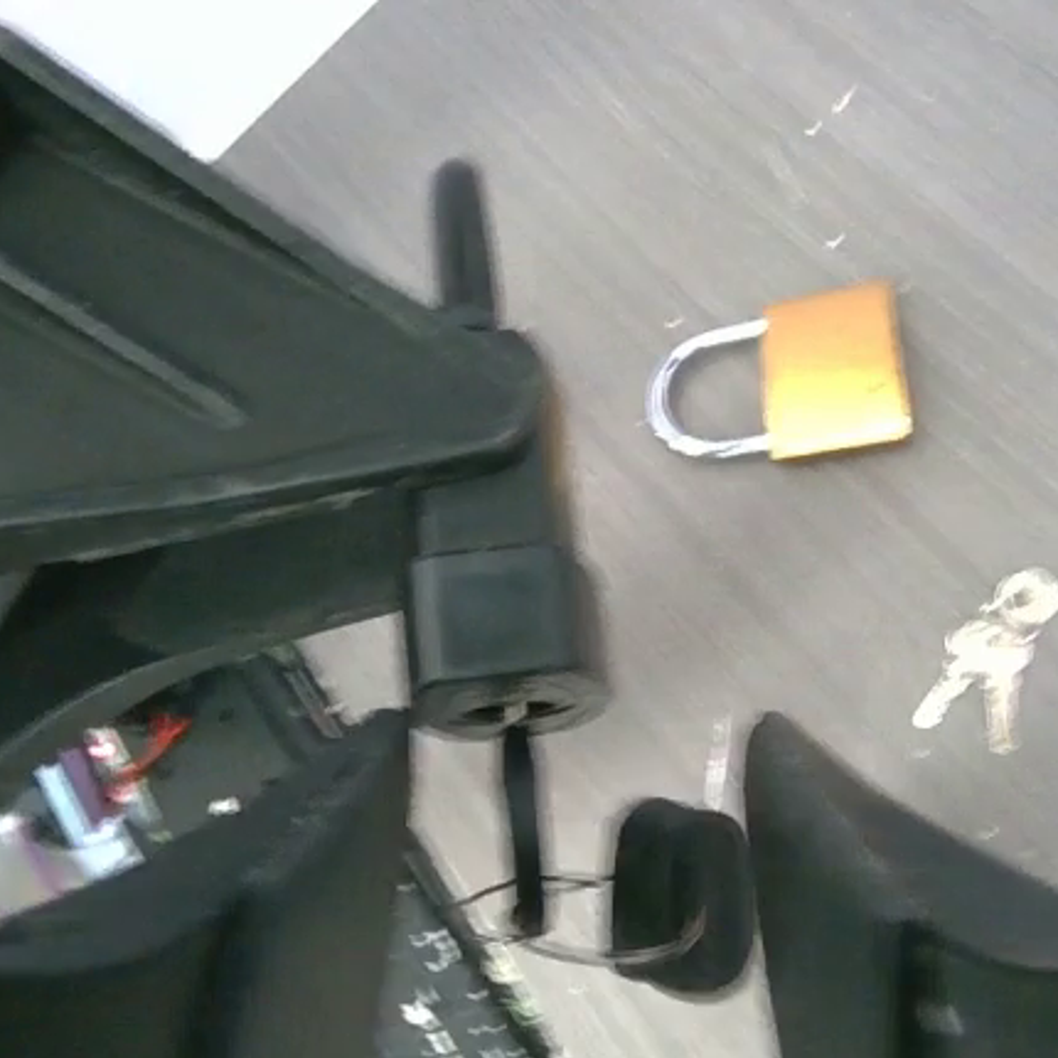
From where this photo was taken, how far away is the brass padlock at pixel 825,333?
I'd say 408 millimetres.
